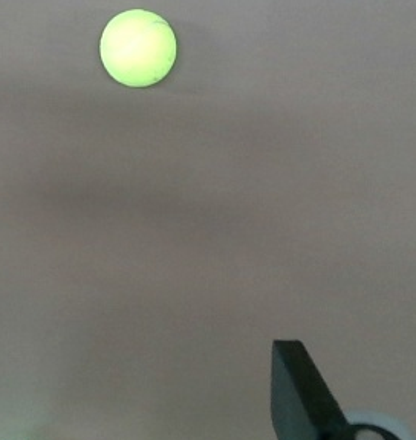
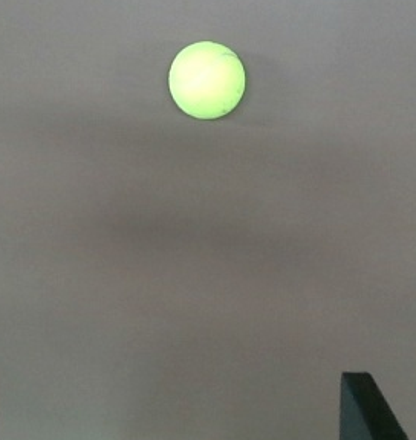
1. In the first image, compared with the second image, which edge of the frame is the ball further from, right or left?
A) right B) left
A
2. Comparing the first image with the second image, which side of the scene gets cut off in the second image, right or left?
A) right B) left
A
